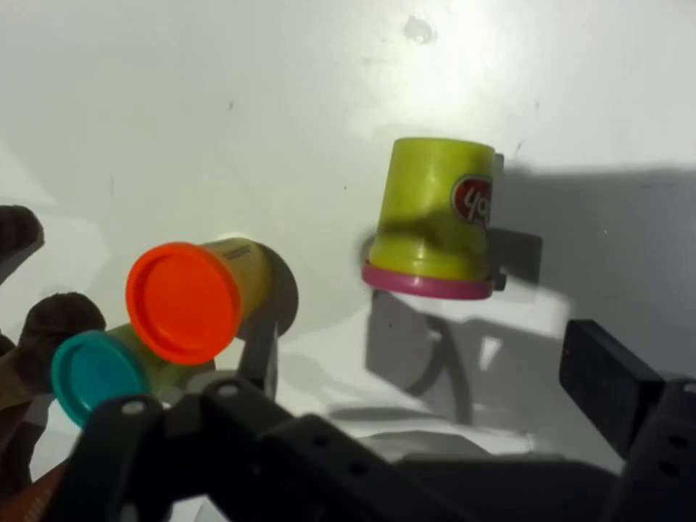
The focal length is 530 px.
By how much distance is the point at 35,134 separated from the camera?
279mm

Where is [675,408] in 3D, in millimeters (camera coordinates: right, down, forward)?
(66, 30, 110)

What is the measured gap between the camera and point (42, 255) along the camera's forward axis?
297mm

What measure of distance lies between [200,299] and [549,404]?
15.7 cm

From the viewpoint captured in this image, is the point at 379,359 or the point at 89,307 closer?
the point at 379,359

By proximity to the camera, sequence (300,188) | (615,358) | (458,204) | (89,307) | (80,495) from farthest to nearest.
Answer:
(89,307)
(300,188)
(458,204)
(615,358)
(80,495)

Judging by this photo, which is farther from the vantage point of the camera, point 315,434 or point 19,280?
point 19,280

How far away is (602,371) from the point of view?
14.0 centimetres

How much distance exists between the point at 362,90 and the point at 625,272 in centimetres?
12.9

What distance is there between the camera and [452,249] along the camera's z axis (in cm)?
19.8

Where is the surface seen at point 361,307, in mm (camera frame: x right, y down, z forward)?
(6, 22, 250)

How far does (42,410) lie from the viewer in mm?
326

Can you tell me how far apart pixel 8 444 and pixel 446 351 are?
0.960 feet

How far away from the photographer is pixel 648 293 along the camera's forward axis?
21.5cm

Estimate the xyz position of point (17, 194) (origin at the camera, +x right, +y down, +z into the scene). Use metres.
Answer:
(-0.187, -0.038, 0.292)

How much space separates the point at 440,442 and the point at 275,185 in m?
0.145

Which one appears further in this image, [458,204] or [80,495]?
[458,204]

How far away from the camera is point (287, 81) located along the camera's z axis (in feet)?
0.767

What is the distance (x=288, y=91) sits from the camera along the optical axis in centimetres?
23.5

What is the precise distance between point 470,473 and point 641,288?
15.6cm

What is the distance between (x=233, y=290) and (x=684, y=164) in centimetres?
17.4

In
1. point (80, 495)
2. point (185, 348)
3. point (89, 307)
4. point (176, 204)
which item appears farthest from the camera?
point (89, 307)

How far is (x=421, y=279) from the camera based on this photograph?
19.9 centimetres
